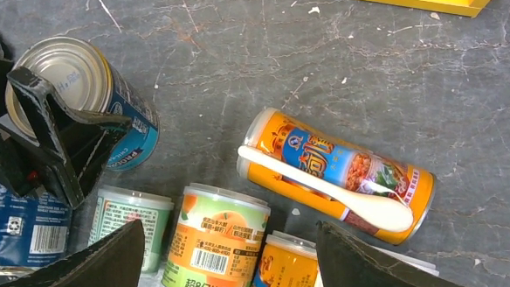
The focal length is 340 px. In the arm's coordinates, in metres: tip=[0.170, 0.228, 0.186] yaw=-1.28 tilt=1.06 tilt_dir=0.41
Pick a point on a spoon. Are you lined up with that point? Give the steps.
Spoon: pixel (385, 213)
Where the gripper would land if lowered vertically: (263, 240)
Gap right in the picture ≈ 0.089 m
Gap up in the picture ≈ 0.018 m
Picture right, in the arm's axes = (cos(yaw), sin(yaw)) = (cos(-1.28), sin(-1.28)) = (0.287, -0.958)
Picture up, in the arm's axes = (-sin(yaw), cos(yaw)) = (0.958, 0.287)
Move = gap right * picture right + gap up * picture up = 0.089 * (0.287, -0.958) + 0.018 * (0.958, 0.287) = (0.043, -0.080) m
Goal = tip + move = (0.170, 0.228) + (0.043, -0.080) = (0.213, 0.148) m
Length of the move = sqrt(0.043^2 + (-0.080)^2) = 0.091 m
Lined up (within 0.02 m)? 0.091 >= 0.02, so no
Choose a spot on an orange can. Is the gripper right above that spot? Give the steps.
Orange can: pixel (331, 158)
Where the gripper would land if lowered vertically: (263, 240)
Gap right in the picture ≈ 0.054 m
Gap up in the picture ≈ 0.060 m
Picture right, in the arm's axes = (cos(yaw), sin(yaw)) = (cos(-1.28), sin(-1.28)) = (0.287, -0.958)
Picture up, in the arm's axes = (-sin(yaw), cos(yaw)) = (0.958, 0.287)
Move = gap right * picture right + gap up * picture up = 0.054 * (0.287, -0.958) + 0.060 * (0.958, 0.287) = (0.073, -0.035) m
Goal = tip + move = (0.170, 0.228) + (0.073, -0.035) = (0.243, 0.193) m
Length of the move = sqrt(0.073^2 + (-0.035)^2) = 0.081 m
Lined up (within 0.02 m)? 0.081 >= 0.02, so no
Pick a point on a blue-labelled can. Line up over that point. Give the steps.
Blue-labelled can: pixel (17, 234)
Where the gripper would land if lowered vertically: (263, 240)
Gap right in the picture ≈ -0.205 m
Gap up in the picture ≈ 0.005 m
Picture right, in the arm's axes = (cos(yaw), sin(yaw)) = (cos(-1.28), sin(-1.28)) = (0.287, -0.958)
Picture up, in the arm's axes = (-sin(yaw), cos(yaw)) = (0.958, 0.287)
Move = gap right * picture right + gap up * picture up = -0.205 * (0.287, -0.958) + 0.005 * (0.958, 0.287) = (-0.054, 0.198) m
Goal = tip + move = (0.170, 0.228) + (-0.054, 0.198) = (0.116, 0.426) m
Length of the move = sqrt((-0.054)^2 + 0.198^2) = 0.205 m
Lined up before the move (within 0.02 m)? 0.205 >= 0.02, so no
